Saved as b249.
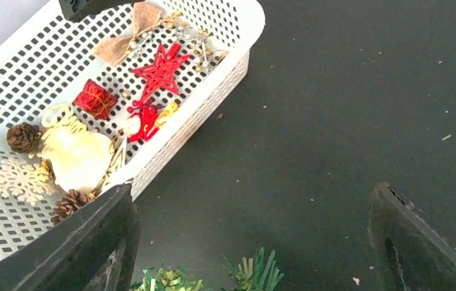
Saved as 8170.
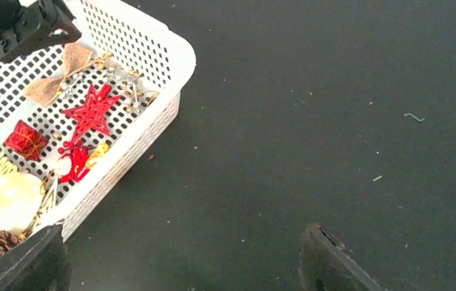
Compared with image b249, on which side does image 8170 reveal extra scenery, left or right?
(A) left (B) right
B
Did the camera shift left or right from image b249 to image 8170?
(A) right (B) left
A
